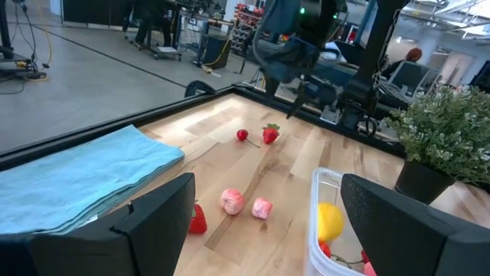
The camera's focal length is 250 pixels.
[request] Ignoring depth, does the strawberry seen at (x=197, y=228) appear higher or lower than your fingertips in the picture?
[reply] In the picture, the strawberry seen at (x=197, y=228) appears lower than the fingertips.
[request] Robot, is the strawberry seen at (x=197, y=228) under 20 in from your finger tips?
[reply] yes
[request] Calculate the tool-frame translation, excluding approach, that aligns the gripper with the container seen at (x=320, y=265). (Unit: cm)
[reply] Move 5.4 cm to the right and 12.2 cm down.
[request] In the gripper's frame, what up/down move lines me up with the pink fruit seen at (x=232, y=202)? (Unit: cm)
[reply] You'd move 12.4 cm down.
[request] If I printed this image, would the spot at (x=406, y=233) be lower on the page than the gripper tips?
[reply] Yes.
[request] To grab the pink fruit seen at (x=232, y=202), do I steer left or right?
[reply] From what I can see, left.
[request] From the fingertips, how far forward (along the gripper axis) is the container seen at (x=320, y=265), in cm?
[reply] Around 7.1 cm forward.
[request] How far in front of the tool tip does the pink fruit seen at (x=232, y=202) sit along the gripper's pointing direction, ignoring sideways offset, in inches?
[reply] It's 6.8 in.
